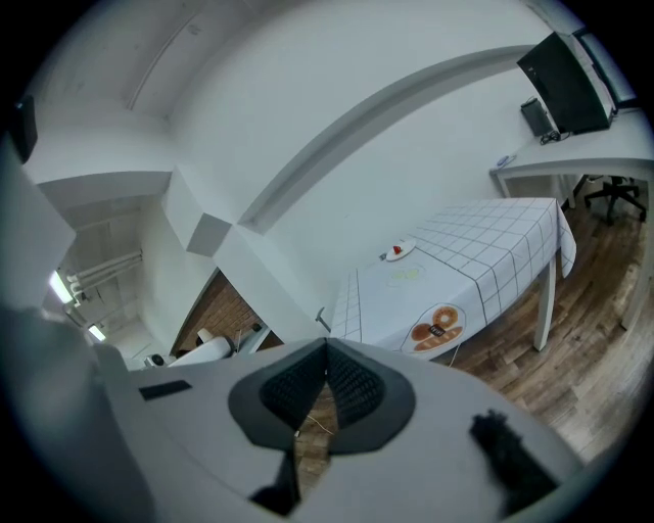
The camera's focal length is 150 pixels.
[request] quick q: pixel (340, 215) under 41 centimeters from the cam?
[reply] nope
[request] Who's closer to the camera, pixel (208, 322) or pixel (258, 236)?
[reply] It's pixel (258, 236).
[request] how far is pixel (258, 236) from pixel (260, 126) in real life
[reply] I get 71.7 centimeters.
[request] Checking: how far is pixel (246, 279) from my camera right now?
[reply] 101.4 centimeters from the camera.
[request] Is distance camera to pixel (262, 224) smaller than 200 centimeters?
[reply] yep
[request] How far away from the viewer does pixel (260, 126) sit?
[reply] Close to 70.5 centimeters.
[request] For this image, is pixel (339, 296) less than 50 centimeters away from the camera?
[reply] nope
